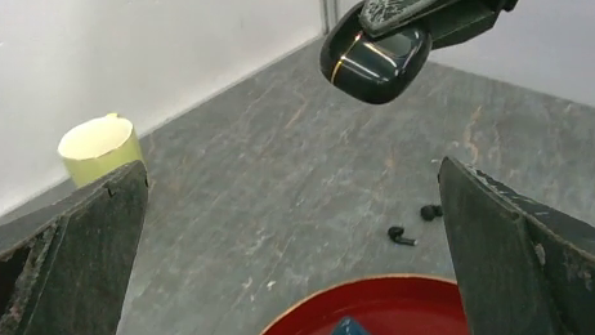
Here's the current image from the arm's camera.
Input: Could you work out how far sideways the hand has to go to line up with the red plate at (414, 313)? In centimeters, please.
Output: 10.6 centimeters to the right
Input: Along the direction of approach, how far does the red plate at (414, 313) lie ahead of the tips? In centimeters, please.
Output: 6.8 centimeters
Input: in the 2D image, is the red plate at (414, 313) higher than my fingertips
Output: no
